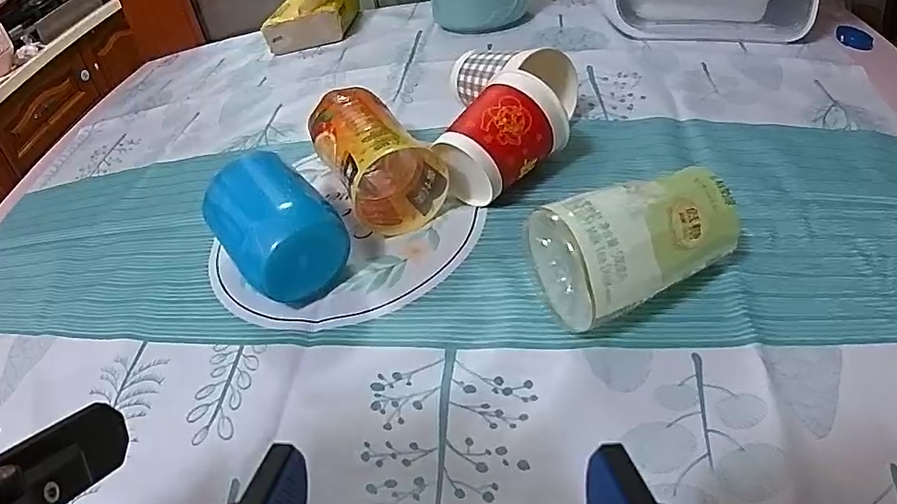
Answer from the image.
Making a two-panel strip of the blue cup near [271, 222] and the red paper cup near [513, 126] arranged as they are in the photo, which panel goes on the left, the red paper cup near [513, 126] or the blue cup near [271, 222]?
a) the blue cup
b) the red paper cup
a
When the blue cup near [271, 222] is pulled away from the red paper cup near [513, 126], which side of the blue cup near [271, 222] goes last, right or left?
a) right
b) left
a
Scanning sideways across the image, starting from which edge, right or left, would the yellow tissue box near [313, 18] turn up sooner?
a) left
b) right
a
Compared with the blue cup near [271, 222], does the red paper cup near [513, 126] have more room between it and the photo's bottom edge?
a) yes
b) no
a
Swinging the camera right or left would put the yellow tissue box near [313, 18] farther from the centre of view. Which is it?
a) right
b) left
a
